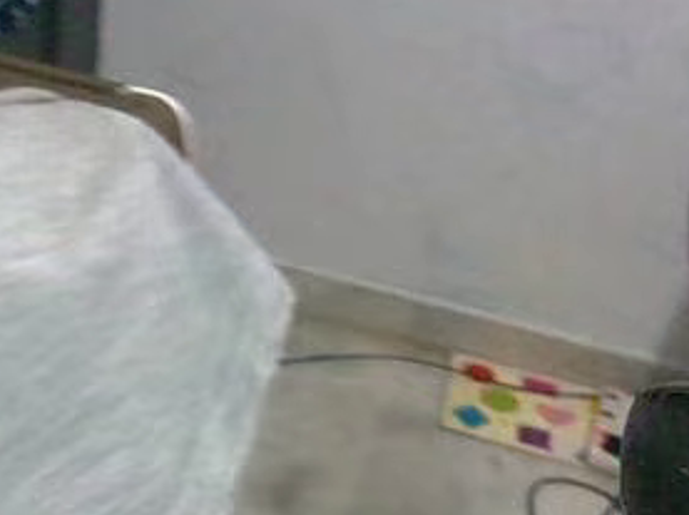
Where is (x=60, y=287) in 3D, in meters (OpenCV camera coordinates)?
(-0.077, 0.009, 0.270)

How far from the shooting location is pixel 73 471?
26.3 cm

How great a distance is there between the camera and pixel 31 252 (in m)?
0.267

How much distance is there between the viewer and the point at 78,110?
0.336 meters

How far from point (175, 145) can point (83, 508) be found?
7.06 inches

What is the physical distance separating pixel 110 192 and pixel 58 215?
26 mm

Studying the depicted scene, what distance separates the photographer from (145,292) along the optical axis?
11.74 inches

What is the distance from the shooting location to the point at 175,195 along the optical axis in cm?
33.5

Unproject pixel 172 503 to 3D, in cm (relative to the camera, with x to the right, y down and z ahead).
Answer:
(-5.0, 7.3, 29.0)

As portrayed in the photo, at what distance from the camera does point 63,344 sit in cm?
26.7

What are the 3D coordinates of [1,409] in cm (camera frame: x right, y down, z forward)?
(-8.7, 3.9, 24.9)

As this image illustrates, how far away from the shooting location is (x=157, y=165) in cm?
33.5

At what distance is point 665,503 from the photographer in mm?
97

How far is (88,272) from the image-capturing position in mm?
280
